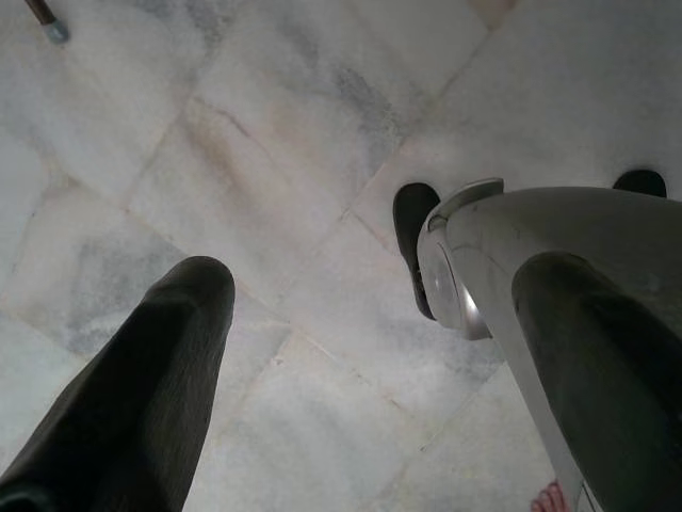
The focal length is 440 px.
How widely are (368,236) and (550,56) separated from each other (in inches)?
12.72

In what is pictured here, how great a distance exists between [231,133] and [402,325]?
1.161 ft

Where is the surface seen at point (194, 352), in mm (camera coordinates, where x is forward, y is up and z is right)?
(72, -17, -25)

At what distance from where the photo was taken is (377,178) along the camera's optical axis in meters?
0.578

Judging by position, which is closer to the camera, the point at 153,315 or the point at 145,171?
the point at 153,315

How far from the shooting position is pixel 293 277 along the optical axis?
61.1cm

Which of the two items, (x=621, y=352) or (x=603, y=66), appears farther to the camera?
(x=603, y=66)

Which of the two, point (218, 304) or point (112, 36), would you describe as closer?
point (218, 304)

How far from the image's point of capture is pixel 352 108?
1.856 ft

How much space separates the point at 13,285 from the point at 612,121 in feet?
2.878

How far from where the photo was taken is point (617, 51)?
0.533m

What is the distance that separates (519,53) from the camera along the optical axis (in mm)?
541

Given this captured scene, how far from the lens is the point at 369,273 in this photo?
23.66 inches

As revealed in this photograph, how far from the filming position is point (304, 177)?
0.586 meters

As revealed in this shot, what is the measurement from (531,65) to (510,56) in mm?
28

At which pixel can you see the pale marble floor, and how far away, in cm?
(266, 160), 58.6 cm

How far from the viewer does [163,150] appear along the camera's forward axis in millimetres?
595

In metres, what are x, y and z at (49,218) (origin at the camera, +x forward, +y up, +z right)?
(0.625, 0.050, -0.432)
